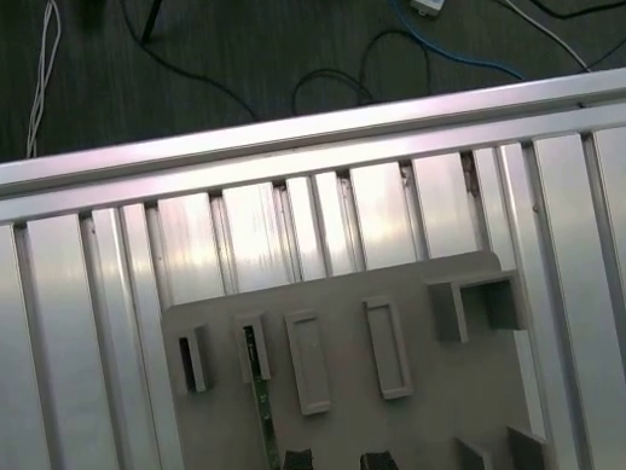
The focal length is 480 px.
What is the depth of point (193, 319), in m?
0.28
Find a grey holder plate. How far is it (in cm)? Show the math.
Pixel: (453, 392)
Opposite edges: (184, 452), (522, 393)
Span in the image = √((522 - 184)² + (452 - 393)²) = 343 px
Actual span ≈ 20.5 cm
Depth = focal length × actual span / span in the image = 480 × 20.5 / 343 = 28.7 cm
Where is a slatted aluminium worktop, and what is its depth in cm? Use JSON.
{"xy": [68, 354], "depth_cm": 28.6}
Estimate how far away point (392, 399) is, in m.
0.28
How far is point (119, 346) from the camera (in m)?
0.29
